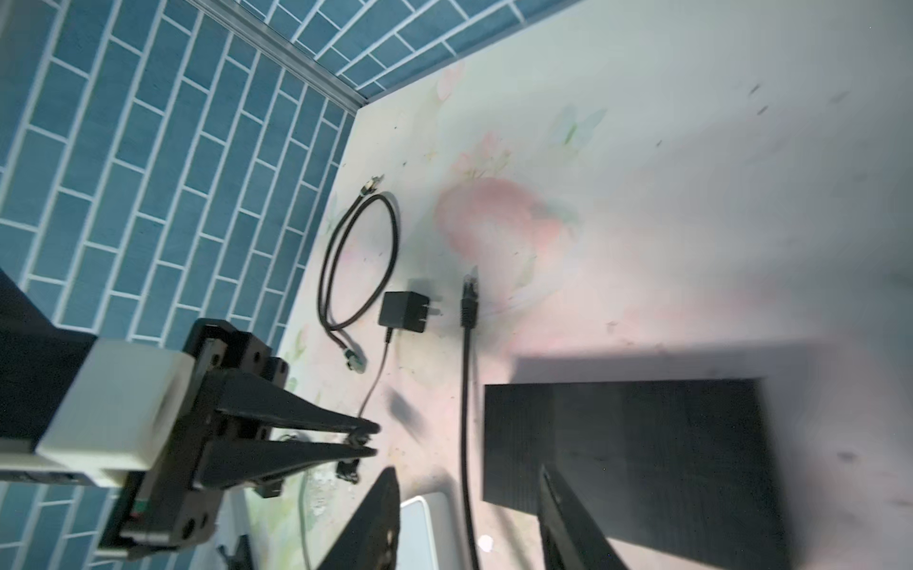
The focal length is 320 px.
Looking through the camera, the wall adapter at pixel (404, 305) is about 31.1 cm away.
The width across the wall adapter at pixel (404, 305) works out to 3.4 cm.
